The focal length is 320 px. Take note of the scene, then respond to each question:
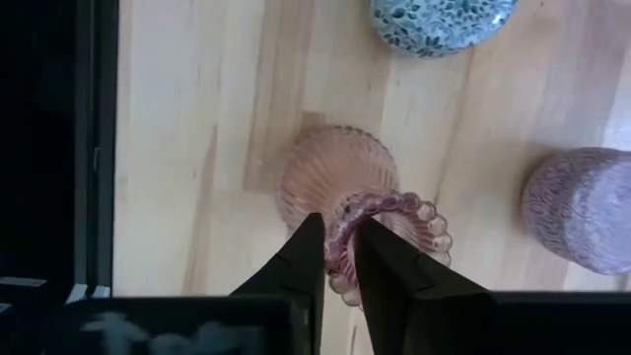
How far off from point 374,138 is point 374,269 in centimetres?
10.5

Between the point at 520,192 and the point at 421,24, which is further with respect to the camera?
the point at 520,192

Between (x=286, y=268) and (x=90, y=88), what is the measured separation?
0.159 meters

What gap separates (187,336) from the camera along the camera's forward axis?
1.36 inches

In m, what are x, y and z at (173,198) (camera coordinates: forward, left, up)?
(0.175, 0.077, -0.012)

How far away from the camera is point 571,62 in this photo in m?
0.173

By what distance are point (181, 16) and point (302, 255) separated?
0.145 m

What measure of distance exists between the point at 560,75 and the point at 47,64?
0.270 meters

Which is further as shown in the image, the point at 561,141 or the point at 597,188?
the point at 561,141

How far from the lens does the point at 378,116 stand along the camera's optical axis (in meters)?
0.173

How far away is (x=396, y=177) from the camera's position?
0.177m

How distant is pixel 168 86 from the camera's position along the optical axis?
165mm

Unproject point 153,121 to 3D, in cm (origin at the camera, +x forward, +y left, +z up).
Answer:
(16.8, 8.4, 2.9)

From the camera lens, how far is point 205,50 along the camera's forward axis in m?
0.163

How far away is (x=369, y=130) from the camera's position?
6.85 inches

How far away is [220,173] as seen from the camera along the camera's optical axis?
0.174 meters

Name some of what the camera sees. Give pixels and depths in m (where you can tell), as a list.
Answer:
- blue-green mosaic holder (441, 20): 0.139 m
- pink holder (341, 170)

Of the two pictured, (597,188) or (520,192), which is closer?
(597,188)
